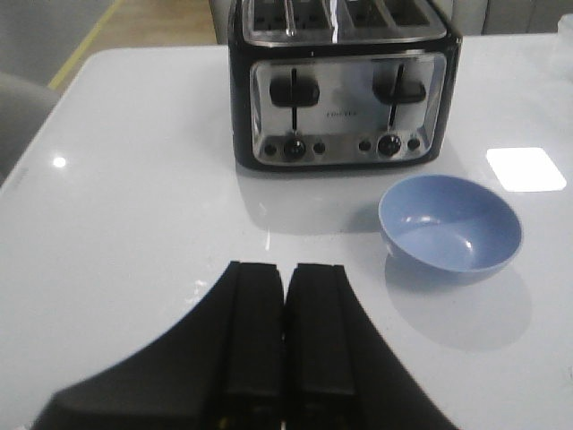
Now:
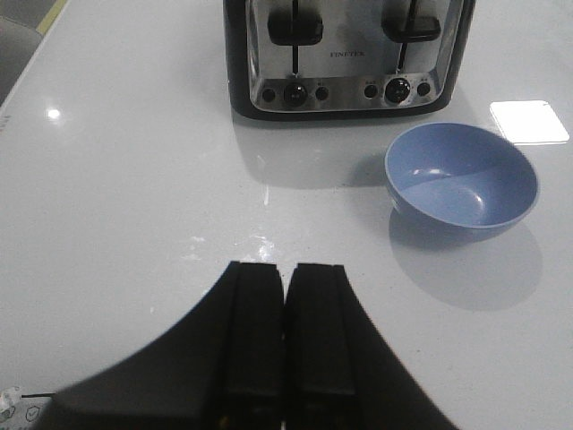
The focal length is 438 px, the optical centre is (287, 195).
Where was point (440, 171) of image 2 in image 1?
[430, 219]
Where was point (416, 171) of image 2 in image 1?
[409, 219]
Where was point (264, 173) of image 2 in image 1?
[266, 221]
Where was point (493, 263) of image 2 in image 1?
[484, 306]
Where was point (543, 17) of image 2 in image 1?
[522, 78]
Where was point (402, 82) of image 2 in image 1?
[393, 138]
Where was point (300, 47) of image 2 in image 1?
[299, 108]
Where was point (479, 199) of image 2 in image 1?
[468, 245]
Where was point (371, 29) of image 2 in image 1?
[363, 91]
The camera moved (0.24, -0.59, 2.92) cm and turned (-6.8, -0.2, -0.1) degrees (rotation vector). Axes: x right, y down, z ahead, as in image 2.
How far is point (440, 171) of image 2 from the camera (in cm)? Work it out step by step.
Same point in image 1: (430, 219)
Lens distortion: small
With the camera's turn undone = (430, 219) rotated by (6.8, 0.2, 0.1) degrees = (432, 167)
Shift in x = 432 − 440 = -8 px, too small to triangulate
Estimated depth ≈ 45.9 cm
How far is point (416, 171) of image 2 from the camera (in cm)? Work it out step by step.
Same point in image 1: (409, 219)
Lens distortion: small
With the camera's turn undone = (409, 219) rotated by (6.8, 0.2, 0.1) degrees = (411, 167)
Shift in x = 411 − 416 = -5 px, too small to triangulate
Estimated depth ≈ 45.8 cm
